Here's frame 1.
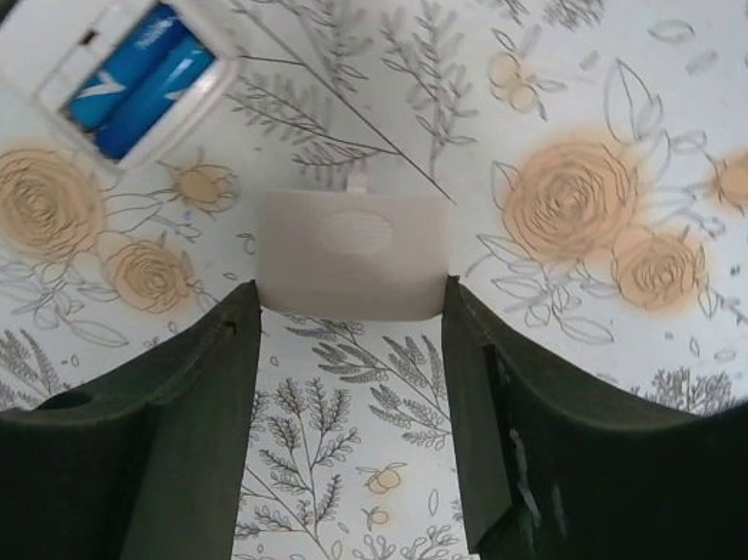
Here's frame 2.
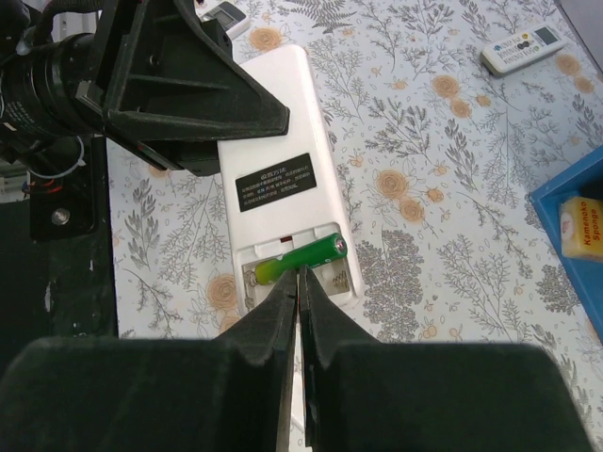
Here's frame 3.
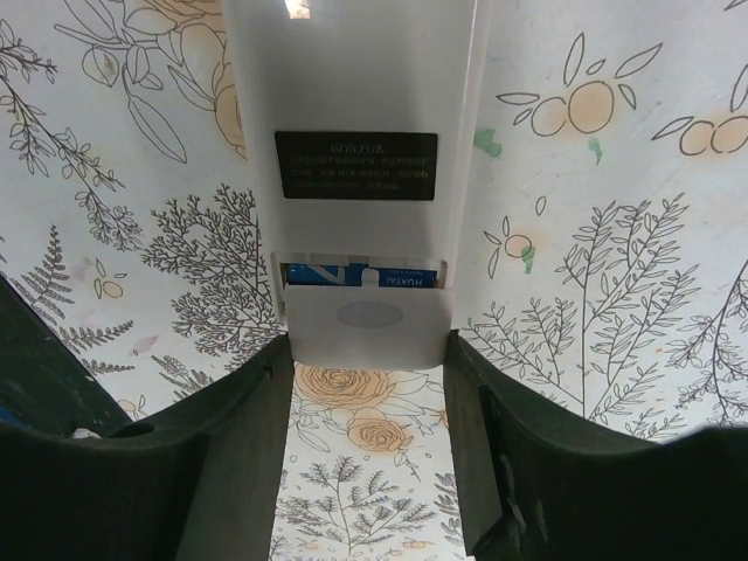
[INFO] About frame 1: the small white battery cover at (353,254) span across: 3.5 cm.
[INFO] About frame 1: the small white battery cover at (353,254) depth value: 14.7 cm.
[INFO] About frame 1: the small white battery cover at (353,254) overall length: 5.1 cm.
